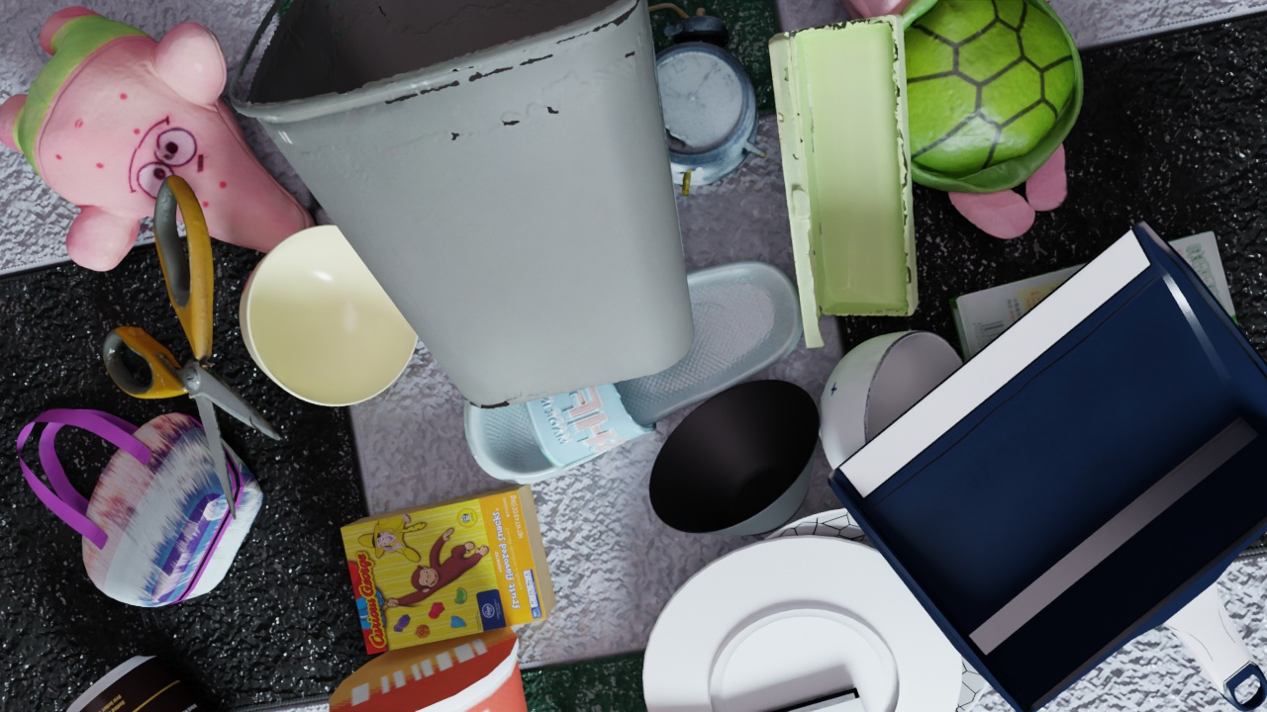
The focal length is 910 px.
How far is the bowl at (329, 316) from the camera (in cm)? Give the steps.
Edges: (269, 252), (376, 397)
Real span across the view ≈ 12.3 cm
Apparent span = √((376 - 269)² + (397 - 252)²) = 180 px
Distance = focal length · real span / apparent span = 910 · 12.3 / 180 = 62.2 cm
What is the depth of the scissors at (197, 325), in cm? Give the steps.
Edges: (169, 176), (234, 513)
Real span across the view ≈ 22.3 cm
Apparent span = √((234 - 169)² + (513 - 176)²) = 343 px
Distance = focal length · real span / apparent span = 910 · 22.3 / 343 = 59.2 cm
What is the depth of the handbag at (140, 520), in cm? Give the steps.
Edges: (32, 490), (262, 490)
Real span across the view ≈ 16.4 cm
Apparent span = 262 - 32 = 230 px
Distance = focal length · real span / apparent span = 910 · 16.4 / 230 = 64.9 cm
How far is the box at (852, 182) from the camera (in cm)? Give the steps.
Edges: (835, 25), (866, 316)
Real span across the view ≈ 18.1 cm
Apparent span = √((866 - 835)² + (316 - 25)²) = 293 px
Distance = focal length · real span / apparent span = 910 · 18.1 / 293 = 56.2 cm
